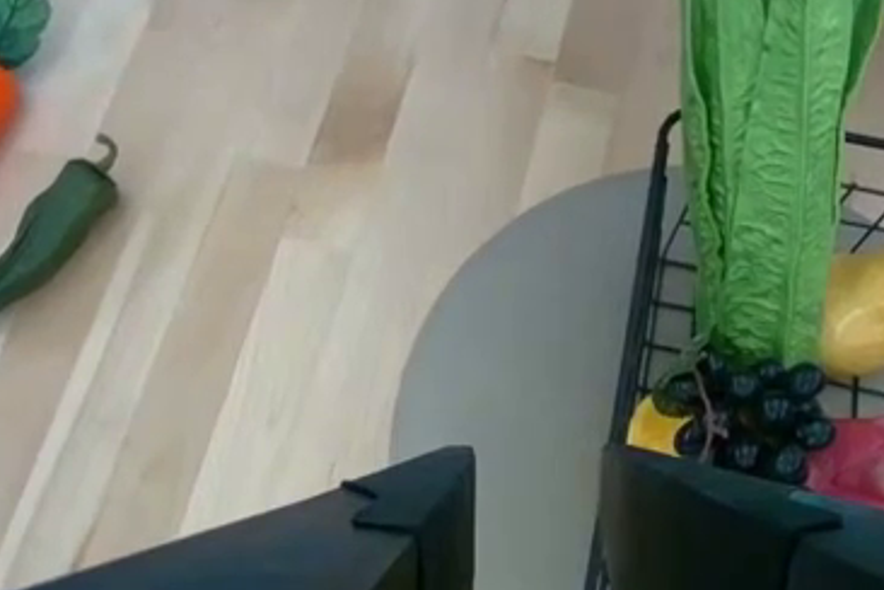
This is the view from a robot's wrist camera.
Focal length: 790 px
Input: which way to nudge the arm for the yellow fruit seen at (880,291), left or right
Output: right
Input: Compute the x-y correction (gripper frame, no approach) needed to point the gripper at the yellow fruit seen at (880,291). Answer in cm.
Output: 20.9 to the right / 5.2 down
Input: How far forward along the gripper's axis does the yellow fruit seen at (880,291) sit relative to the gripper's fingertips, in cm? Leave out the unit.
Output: 30.4
